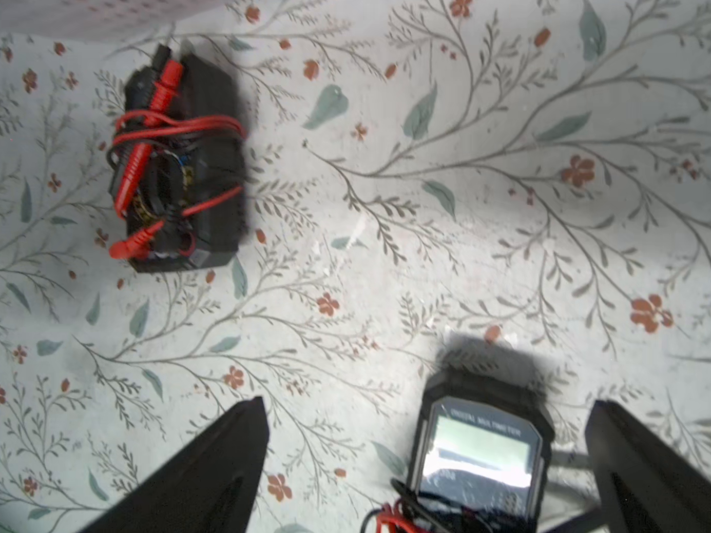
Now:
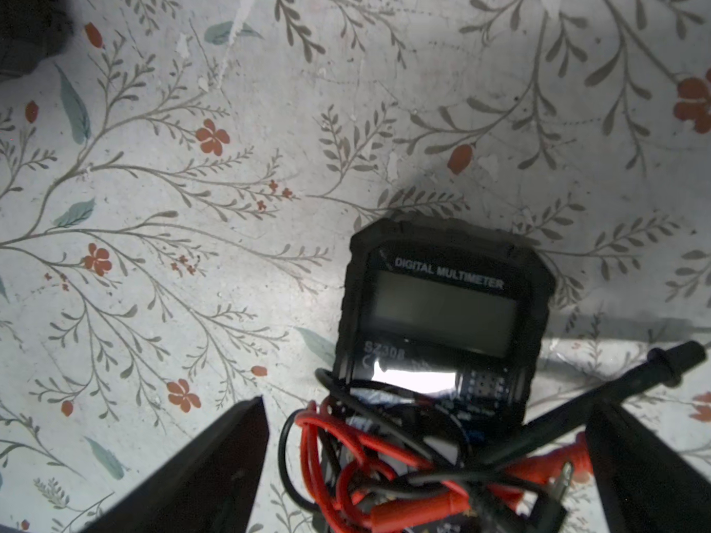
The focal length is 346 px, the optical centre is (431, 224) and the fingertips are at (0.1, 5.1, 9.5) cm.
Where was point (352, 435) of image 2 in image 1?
[419, 532]
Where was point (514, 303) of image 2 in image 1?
[527, 446]
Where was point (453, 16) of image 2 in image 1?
[488, 248]
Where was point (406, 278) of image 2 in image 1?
[457, 423]
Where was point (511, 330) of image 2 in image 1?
[526, 465]
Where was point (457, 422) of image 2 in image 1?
[490, 530]
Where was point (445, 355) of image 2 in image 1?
[482, 479]
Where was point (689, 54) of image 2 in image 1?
[636, 284]
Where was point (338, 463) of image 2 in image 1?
out of view
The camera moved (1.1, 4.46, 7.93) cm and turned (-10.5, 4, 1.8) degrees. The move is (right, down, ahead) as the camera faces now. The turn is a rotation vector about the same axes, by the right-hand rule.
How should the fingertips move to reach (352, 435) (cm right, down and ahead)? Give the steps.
Match in image 1: (419, 532)
Lens distortion: small
Corrected for the turn = (419, 532) rotated by (10.5, -4, -1.8) degrees = (405, 435)
Shift in x = 405 − 352 = 53 px
Pixels from centre = 405 − 431 = -26 px
Depth = (focal length × move right − pixels from centre × move ahead) ÷ shift = (346 × 1.1 − (-26) × 7.93) ÷ 53 = (380.6 − (-206.18)) ÷ 53 = 586.78 ÷ 53 = 11.1 cm
Right of the camera ≈ -2.5 cm
Down from the camera ≈ 6.3 cm
From the fingertips = (right, down, depth) − fingertips = (-2.5, 6.3, 11.1) − (0.1, 5.1, 9.5) = (-2.6, 1.2, 1.6) cm
Would the fingertips close on that exact spot? no
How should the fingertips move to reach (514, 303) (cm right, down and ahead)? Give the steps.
Match in image 1: (527, 446)
Lens distortion: small, but non-square pixels can throw off triangulation
Depth ≈ 11.2 cm
Right of the camera ≈ 2.7 cm
Down from the camera ≈ 2.4 cm
From the fingertips = (right, down, depth) − fingertips = (2.7, 2.4, 11.2) − (0.1, 5.1, 9.5) = (2.6, -2.7, 1.7) cm
Would the fingertips close on that exact spot? no
